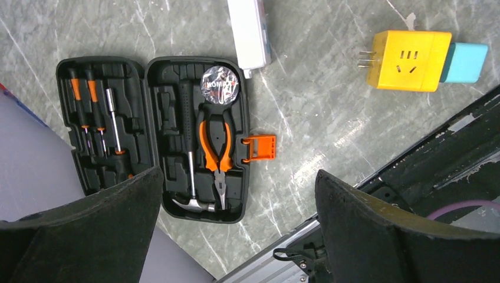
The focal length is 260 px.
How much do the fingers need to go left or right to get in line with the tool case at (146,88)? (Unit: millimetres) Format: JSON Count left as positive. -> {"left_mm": 141}
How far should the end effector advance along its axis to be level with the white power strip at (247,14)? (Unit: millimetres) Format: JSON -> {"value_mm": 183}
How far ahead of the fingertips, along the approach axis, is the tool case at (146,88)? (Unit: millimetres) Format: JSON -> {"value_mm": 204}
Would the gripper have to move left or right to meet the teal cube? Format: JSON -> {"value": "right"}
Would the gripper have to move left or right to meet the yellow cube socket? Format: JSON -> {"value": "right"}
